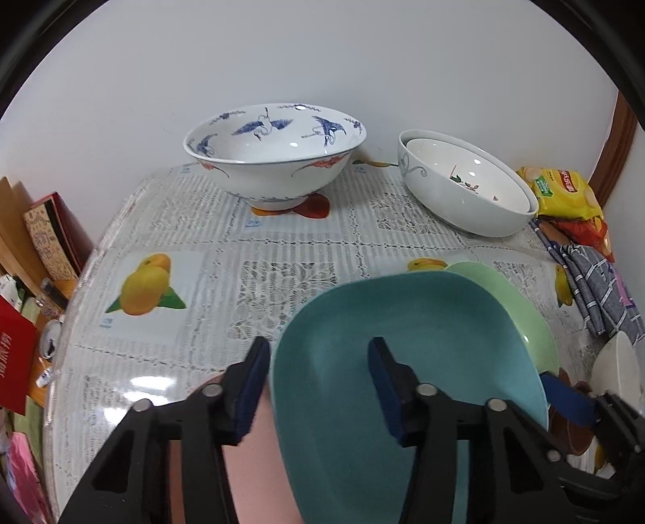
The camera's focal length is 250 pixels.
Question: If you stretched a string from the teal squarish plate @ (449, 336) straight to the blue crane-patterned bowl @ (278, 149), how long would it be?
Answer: 281 millimeters

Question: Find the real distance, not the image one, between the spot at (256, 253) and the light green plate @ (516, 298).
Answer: 233 millimeters

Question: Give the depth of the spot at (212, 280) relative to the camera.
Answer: 191 millimeters

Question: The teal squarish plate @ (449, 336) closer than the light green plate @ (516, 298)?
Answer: yes

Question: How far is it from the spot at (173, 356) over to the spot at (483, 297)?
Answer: 207 millimeters

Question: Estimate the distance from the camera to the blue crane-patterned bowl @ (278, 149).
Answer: 282 millimeters

